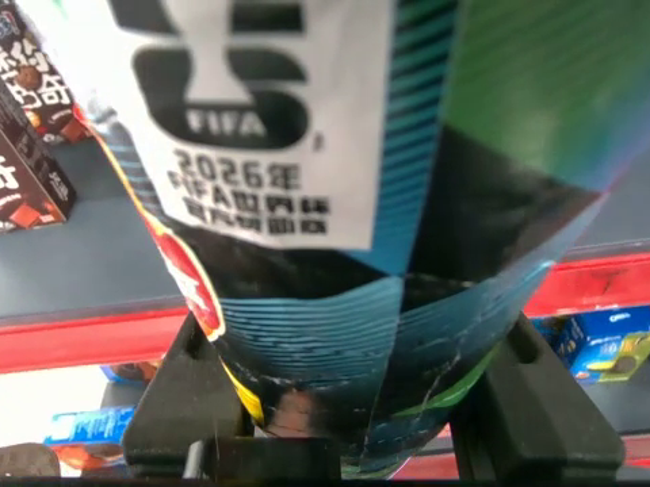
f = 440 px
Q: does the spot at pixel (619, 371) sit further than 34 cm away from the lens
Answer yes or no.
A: Yes.
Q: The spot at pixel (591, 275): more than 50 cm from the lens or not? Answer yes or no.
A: No.
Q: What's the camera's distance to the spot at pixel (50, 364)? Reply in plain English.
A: The estimated depth of the spot at pixel (50, 364) from the camera is 32.8 cm.
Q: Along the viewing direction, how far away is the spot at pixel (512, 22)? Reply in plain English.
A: The camera's distance to the spot at pixel (512, 22) comes out to 3.2 cm.
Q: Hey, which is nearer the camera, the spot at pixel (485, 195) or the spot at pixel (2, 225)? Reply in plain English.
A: Of the spot at pixel (485, 195) and the spot at pixel (2, 225), nearest the camera position is the spot at pixel (485, 195).
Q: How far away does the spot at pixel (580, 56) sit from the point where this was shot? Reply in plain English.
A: The camera's distance to the spot at pixel (580, 56) comes out to 3.4 cm.
